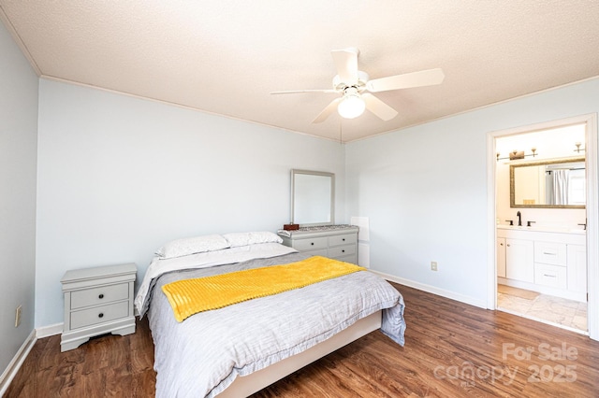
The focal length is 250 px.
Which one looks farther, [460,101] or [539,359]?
[460,101]

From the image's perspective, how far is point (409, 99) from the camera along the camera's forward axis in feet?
8.98

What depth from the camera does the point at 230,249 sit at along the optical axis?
2.82 m

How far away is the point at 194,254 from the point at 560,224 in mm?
4993

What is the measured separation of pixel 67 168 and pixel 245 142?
6.20 feet

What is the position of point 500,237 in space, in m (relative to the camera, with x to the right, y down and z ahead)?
(3.07, 0.59, 3.76)

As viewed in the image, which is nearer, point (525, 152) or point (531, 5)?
point (531, 5)

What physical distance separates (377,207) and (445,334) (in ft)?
6.99

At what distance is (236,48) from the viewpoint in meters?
1.83

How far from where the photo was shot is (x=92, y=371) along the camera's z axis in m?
1.82

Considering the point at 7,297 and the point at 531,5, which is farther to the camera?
the point at 7,297

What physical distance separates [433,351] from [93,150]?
3.66 m

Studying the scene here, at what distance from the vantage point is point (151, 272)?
7.36 feet

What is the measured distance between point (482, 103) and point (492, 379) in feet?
8.96

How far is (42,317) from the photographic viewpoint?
2.24 m

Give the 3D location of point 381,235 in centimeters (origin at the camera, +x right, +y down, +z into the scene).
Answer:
(136, 61, 407)

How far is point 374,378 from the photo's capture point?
178 cm

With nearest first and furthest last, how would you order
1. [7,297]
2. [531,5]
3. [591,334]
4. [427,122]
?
1. [531,5]
2. [7,297]
3. [591,334]
4. [427,122]

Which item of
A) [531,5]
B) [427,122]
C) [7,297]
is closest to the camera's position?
[531,5]

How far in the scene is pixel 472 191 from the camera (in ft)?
10.0

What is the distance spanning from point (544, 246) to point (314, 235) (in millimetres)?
3107

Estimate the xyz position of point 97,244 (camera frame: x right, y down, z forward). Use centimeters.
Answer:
(-201, 45, 245)

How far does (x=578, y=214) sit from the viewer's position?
341 cm
